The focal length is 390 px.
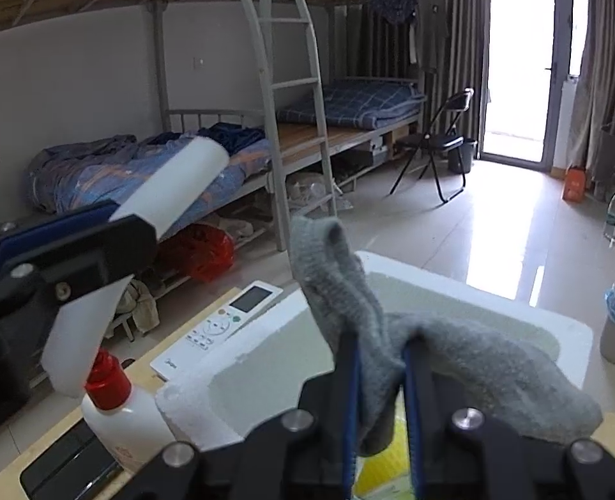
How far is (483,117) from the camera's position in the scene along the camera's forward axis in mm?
3128

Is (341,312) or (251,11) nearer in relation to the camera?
(341,312)

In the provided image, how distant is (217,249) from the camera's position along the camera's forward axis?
176.4cm

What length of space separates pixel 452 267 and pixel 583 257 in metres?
0.820

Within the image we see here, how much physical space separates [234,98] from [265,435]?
3.020 metres

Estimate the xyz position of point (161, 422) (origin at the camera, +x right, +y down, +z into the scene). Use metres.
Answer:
(-0.086, 0.096, 0.196)

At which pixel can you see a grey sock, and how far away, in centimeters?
[497, 364], 10.4 centimeters

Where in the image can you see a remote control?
(227,327)

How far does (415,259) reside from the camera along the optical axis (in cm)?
195.7

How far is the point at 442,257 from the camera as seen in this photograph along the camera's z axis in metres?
1.951

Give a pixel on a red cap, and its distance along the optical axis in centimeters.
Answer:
[109, 385], 18.5 centimeters

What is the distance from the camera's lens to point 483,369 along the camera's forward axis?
104mm

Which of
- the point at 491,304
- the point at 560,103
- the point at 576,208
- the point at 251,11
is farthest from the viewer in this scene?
the point at 560,103

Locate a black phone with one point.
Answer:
[66, 474]

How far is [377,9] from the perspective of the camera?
228.5 cm

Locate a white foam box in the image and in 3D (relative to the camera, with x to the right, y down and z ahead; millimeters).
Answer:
(508, 314), at (115, 38, 204)

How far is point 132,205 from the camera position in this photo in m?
0.133

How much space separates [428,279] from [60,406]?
159.1 centimetres

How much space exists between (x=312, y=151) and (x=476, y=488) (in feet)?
6.719

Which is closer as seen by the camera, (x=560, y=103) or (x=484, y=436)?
(x=484, y=436)

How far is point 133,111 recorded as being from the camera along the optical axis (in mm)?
2186

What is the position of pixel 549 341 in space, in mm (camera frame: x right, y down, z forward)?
(133, 52, 184)
